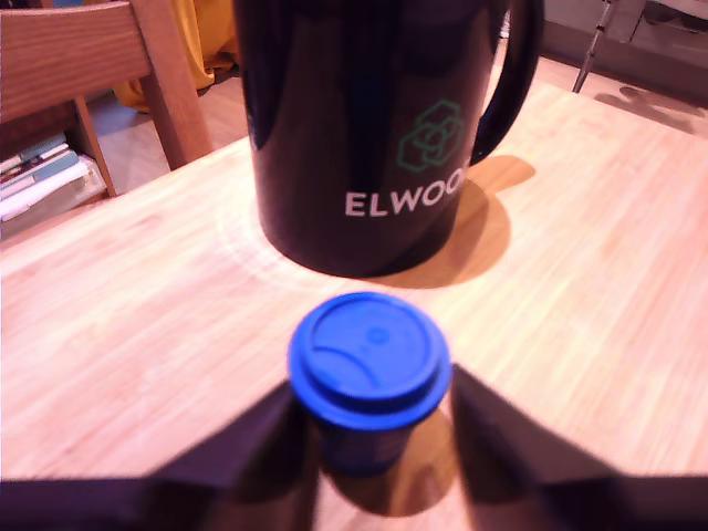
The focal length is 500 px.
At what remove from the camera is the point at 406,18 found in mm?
120

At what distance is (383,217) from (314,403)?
77 millimetres

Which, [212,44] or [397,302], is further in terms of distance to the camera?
[212,44]

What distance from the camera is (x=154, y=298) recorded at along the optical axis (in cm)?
16.9

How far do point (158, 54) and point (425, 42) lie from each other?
0.954ft

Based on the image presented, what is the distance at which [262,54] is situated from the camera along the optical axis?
0.139 meters

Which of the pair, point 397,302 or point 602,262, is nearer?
point 397,302

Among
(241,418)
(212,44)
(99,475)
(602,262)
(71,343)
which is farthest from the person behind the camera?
(212,44)

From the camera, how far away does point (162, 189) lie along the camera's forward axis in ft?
0.687

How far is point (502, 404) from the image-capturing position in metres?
0.102

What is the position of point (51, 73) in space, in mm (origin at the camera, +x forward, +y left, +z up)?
(311, 190, 122)

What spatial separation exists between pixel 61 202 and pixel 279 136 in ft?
3.770

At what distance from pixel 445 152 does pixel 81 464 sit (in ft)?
0.438

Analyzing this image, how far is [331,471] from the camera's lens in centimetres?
13.1

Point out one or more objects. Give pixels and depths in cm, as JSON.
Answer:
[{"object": "blue capsule", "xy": [370, 360], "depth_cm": 10.5}]

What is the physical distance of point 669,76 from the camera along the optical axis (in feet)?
5.876

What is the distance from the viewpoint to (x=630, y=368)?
15.9 cm

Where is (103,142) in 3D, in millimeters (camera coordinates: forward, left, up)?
(1408, 712, 358)
